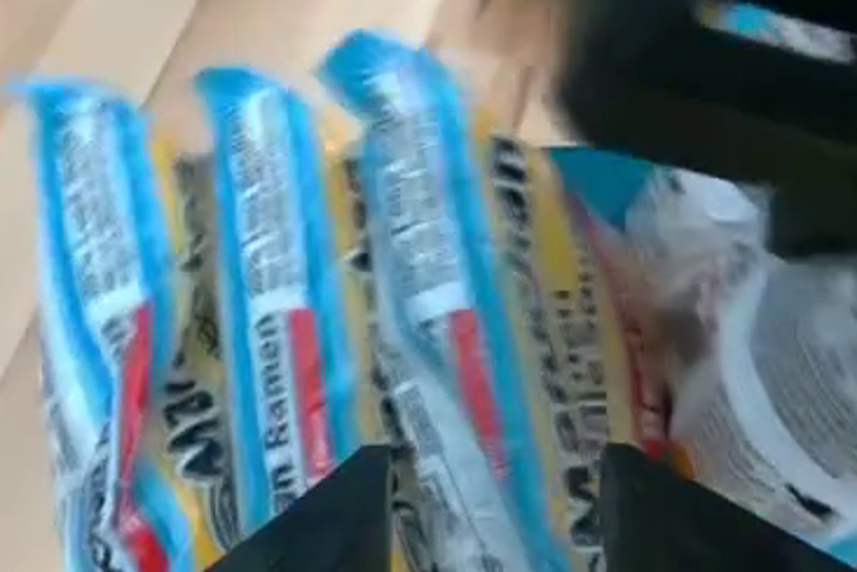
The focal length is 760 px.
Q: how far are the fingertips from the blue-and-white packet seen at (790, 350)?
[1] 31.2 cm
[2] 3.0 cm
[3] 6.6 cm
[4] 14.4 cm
[3]
